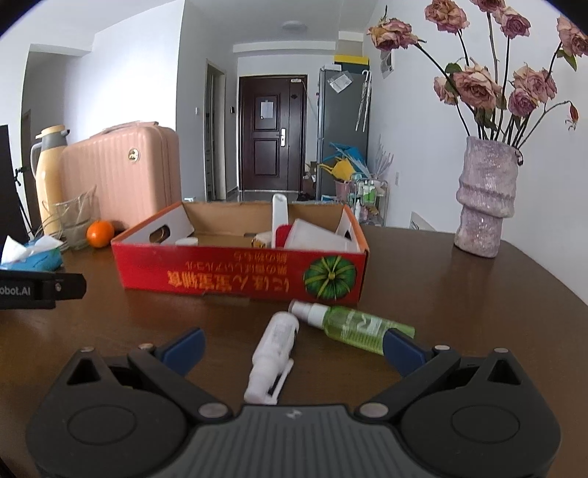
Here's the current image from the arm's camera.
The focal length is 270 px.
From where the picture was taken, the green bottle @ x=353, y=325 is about 24.5 centimeters away.
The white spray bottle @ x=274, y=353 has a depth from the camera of 21.3 centimeters.
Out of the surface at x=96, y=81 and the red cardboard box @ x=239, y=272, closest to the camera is the red cardboard box @ x=239, y=272.
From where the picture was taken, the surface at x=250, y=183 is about 475.8 centimeters away.
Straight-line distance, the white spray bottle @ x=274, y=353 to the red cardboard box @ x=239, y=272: 12.4 centimeters.
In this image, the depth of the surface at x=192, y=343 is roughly 11.0 centimeters.
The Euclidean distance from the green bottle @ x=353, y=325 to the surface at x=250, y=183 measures 484.4 centimeters.
